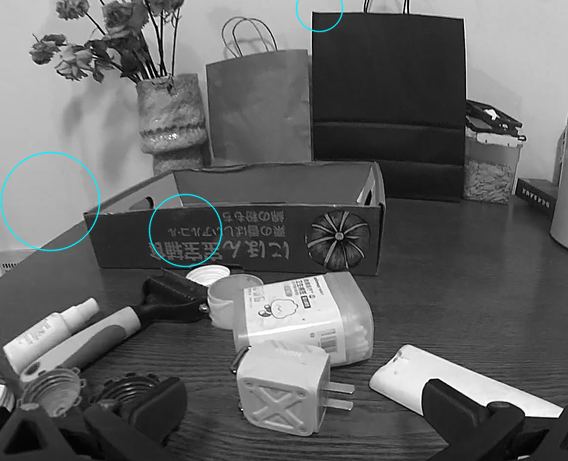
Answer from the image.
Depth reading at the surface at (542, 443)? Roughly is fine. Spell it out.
Two inches
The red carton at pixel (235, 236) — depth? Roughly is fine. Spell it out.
Fourteen inches
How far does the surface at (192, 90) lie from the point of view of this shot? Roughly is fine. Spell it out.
Twenty-five inches
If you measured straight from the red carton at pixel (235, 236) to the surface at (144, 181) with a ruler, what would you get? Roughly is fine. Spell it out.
Nine inches
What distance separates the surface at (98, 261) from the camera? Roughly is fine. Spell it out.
Sixteen inches
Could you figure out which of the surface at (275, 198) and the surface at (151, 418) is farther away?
The surface at (275, 198)
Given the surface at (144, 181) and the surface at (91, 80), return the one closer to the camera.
The surface at (144, 181)
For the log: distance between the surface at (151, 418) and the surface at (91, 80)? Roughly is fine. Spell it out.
Thirty-six inches
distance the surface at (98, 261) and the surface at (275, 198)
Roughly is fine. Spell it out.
Eleven inches
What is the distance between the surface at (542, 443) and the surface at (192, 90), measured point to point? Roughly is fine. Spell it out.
Twenty-eight inches
